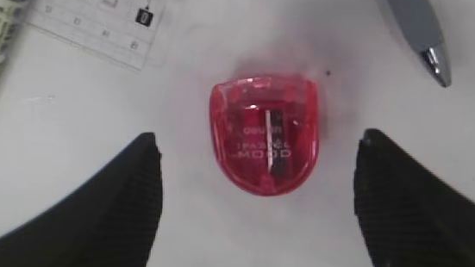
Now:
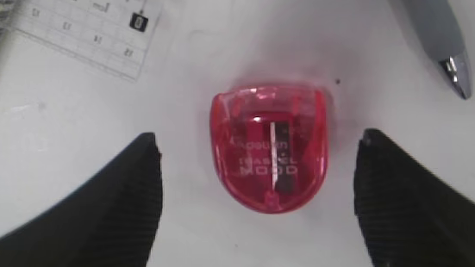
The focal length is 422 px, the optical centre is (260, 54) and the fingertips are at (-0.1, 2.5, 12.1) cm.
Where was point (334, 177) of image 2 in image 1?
[327, 163]
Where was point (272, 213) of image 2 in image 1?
[267, 195]
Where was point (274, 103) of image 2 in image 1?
[269, 92]
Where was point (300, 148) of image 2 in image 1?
[293, 133]
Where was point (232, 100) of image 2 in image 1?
[230, 89]
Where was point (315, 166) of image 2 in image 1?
[308, 150]
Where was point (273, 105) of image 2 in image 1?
[268, 94]
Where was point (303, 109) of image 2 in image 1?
[296, 98]
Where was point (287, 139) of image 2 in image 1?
[281, 125]
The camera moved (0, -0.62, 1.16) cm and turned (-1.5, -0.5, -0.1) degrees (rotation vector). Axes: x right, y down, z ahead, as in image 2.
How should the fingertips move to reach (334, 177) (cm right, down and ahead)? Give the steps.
In image 1: (327, 163)
Lens distortion: small
Without the rotation = (327, 163) rotated by (1.5, 0.5, 0.1) degrees = (330, 152)
Shift in y = 152 - 177 = -25 px
Pixels from centre = 152 - 54 = 98 px
Depth = (focal length · move down - pixels from centre · move ahead) / shift = (422 · (-0.62) - 98 · 1.16) / (-25) = (-261.64 - 113.68) / (-25) = -375.32 / (-25) = 15.0 cm
Right of the camera = (x - centre x) · depth / focal length = (334 - 260) · 15.0 / 422 = 2.6 cm
Down from the camera = (y - centre y) · depth / focal length = (177 - 54) · 15.0 / 422 = 4.4 cm
From the fingertips = (right, down, depth) - fingertips = (2.6, 4.4, 15.0) - (-0.1, 2.5, 12.1) = (2.7, 1.9, 2.9) cm
Is that point where the fingertips would close? no
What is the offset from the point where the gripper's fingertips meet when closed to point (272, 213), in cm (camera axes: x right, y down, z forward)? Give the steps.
In image 1: (267, 195)
Lens distortion: small
Without the rotation = (267, 195) rotated by (1.5, 0.5, 0.1) degrees = (270, 183)
Shift in y = 183 - 213 = -30 px
Pixels from centre = 183 - 54 = 129 px
Depth = (focal length · move down - pixels from centre · move ahead) / shift = (422 · (-0.62) - 129 · 1.16) / (-30) = (-261.64 - 149.64) / (-30) = -411.28 / (-30) = 13.7 cm
Right of the camera = (x - centre x) · depth / focal length = (272 - 260) · 13.7 / 422 = 0.4 cm
Down from the camera = (y - centre y) · depth / focal length = (213 - 54) · 13.7 / 422 = 5.2 cm
From the fingertips = (right, down, depth) - fingertips = (0.4, 5.2, 13.7) - (-0.1, 2.5, 12.1) = (0.5, 2.7, 1.6) cm
Is that point where the fingertips would close? no
